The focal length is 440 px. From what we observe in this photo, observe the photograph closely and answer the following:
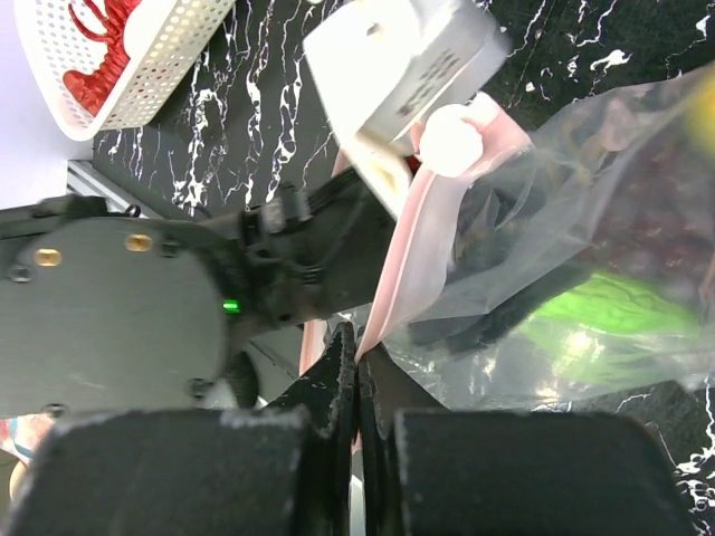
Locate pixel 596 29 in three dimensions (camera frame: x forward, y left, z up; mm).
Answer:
(295, -159, 166)

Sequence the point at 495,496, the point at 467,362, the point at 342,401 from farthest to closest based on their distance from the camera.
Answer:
1. the point at 467,362
2. the point at 342,401
3. the point at 495,496

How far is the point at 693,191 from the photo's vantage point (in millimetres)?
273

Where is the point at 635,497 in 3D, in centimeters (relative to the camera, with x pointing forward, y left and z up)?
(3.0, -1.9, -1.6)

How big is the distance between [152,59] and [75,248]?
437 millimetres

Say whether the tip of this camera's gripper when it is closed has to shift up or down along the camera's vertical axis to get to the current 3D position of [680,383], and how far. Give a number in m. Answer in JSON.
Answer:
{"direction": "down", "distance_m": 0.058}

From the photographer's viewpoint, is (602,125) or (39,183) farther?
(39,183)

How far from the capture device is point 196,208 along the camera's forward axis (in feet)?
1.84

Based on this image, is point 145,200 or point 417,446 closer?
point 417,446

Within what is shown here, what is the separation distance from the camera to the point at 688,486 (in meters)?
0.31

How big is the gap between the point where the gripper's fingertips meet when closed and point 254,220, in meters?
0.07

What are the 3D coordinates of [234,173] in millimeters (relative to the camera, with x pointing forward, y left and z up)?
(512, 150, 116)

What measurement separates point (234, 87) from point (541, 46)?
0.33m

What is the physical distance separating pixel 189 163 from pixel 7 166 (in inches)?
13.26

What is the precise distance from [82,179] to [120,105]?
28.4 cm

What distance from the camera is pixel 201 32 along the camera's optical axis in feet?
1.53

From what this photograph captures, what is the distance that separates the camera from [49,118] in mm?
666

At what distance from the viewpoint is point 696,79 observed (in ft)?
0.88

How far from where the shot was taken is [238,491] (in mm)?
31

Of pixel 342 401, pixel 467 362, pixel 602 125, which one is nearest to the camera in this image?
pixel 342 401

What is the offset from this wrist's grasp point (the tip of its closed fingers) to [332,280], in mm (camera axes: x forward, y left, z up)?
(27, 10, 16)

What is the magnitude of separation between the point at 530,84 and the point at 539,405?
9.98 inches

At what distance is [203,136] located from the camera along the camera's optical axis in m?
0.53

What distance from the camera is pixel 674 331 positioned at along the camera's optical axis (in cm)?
28.9

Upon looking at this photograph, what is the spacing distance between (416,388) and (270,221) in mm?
110

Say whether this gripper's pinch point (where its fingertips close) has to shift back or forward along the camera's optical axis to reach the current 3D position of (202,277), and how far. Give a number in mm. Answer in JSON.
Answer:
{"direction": "back", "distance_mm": 39}
